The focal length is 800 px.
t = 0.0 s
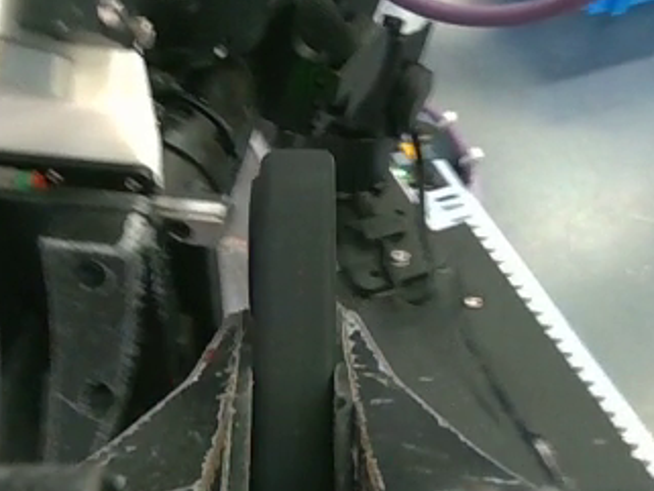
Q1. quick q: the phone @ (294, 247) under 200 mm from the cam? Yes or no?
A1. Yes

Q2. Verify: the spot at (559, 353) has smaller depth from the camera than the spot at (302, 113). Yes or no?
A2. No

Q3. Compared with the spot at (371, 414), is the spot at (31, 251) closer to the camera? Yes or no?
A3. No

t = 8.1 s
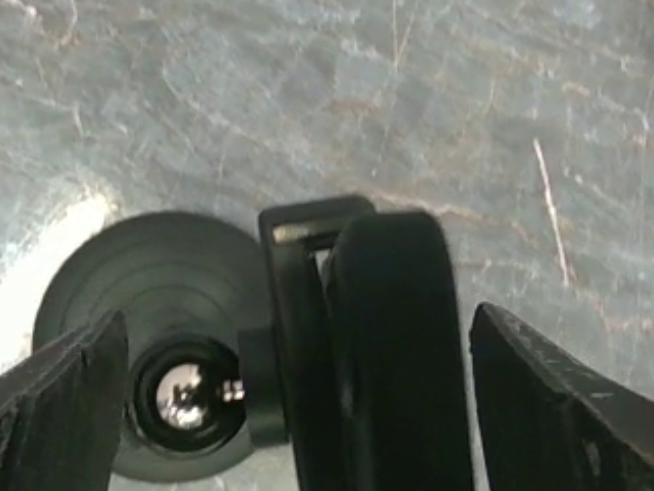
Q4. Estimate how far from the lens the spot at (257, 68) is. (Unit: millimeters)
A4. 352 mm

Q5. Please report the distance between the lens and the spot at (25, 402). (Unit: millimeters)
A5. 99 mm

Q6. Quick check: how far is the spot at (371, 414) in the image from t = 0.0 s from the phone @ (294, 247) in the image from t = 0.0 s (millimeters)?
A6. 31 mm

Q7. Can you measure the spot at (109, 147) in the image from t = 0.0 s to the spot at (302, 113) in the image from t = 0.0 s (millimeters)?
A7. 134 mm

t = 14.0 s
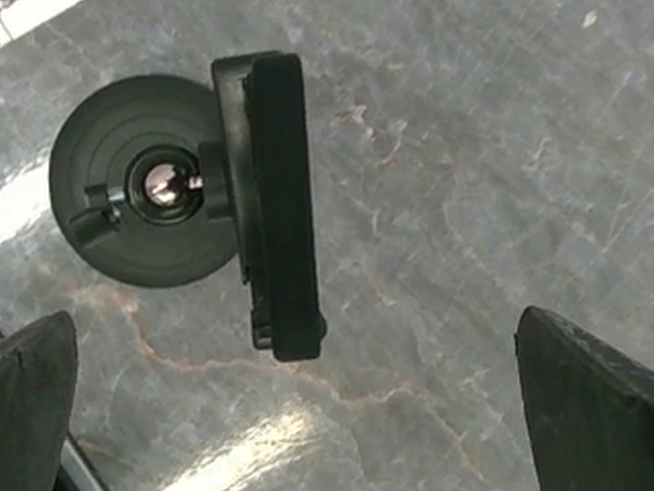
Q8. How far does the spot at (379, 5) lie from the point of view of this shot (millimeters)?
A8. 442 mm

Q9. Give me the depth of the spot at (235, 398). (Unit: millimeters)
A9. 447 mm

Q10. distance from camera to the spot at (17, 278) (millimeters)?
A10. 417 mm

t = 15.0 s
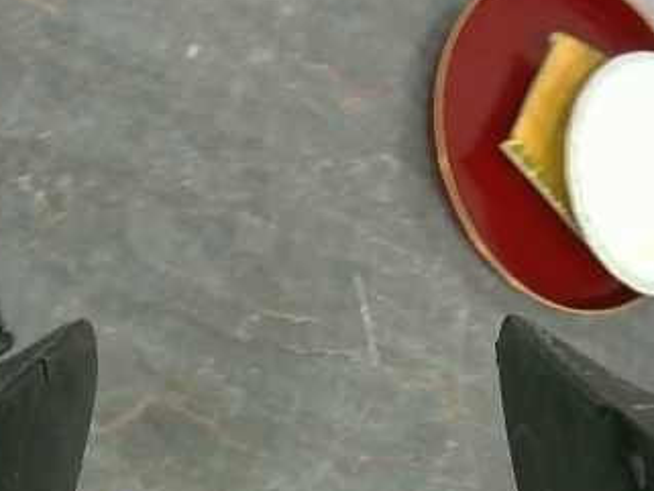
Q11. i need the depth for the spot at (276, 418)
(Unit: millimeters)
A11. 562 mm

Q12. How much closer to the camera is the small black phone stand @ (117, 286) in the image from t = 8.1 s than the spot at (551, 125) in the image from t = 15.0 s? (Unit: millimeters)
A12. 334 mm

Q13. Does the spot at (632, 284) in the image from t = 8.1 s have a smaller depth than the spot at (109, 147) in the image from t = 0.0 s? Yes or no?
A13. No

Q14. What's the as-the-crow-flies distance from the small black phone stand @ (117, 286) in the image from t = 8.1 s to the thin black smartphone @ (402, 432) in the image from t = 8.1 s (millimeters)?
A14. 243 mm

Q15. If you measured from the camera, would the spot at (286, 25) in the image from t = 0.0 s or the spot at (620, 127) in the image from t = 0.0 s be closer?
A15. The spot at (286, 25) in the image from t = 0.0 s

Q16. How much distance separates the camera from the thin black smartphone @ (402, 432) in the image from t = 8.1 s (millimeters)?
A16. 103 mm

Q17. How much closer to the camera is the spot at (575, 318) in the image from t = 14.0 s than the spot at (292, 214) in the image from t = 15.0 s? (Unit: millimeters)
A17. 99 mm

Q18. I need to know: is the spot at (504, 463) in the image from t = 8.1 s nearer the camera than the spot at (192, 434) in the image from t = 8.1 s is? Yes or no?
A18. Yes

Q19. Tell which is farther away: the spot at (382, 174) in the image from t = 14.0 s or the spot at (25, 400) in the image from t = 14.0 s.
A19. The spot at (382, 174) in the image from t = 14.0 s

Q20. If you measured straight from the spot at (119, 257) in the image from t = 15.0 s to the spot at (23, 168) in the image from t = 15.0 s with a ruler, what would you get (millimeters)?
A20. 83 mm

